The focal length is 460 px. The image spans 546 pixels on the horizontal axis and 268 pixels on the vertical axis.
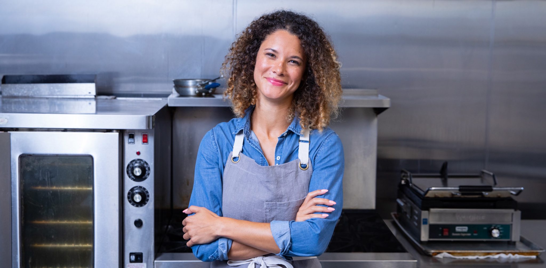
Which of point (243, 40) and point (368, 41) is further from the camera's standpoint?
point (368, 41)

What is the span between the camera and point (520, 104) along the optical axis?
2408mm

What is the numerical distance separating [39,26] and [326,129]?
167cm

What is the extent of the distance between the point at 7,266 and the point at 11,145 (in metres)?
0.42

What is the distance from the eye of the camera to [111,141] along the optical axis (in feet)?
5.11

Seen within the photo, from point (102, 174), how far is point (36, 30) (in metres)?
1.09

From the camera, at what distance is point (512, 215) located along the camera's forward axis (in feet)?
6.22

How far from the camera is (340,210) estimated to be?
1245mm

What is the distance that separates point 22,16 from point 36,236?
1186mm

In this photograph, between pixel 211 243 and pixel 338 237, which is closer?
pixel 211 243

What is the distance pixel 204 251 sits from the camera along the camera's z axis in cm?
121

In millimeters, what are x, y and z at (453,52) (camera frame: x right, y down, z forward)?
(926, -416, 2350)

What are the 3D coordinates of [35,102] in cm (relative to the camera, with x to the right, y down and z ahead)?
(-99, -13, 191)

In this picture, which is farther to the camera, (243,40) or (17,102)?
(17,102)

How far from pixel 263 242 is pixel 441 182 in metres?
1.18

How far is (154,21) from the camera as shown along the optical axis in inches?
88.7

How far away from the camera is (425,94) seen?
7.77 feet

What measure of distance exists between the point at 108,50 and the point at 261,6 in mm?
789

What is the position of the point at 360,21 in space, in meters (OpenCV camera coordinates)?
(0.44, -0.57, 2.32)

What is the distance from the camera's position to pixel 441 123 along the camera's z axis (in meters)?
2.38

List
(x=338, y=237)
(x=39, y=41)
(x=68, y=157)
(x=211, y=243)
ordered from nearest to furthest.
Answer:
(x=211, y=243) → (x=68, y=157) → (x=338, y=237) → (x=39, y=41)

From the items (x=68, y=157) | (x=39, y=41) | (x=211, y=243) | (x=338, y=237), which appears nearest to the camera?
(x=211, y=243)

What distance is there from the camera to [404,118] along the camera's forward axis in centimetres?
238
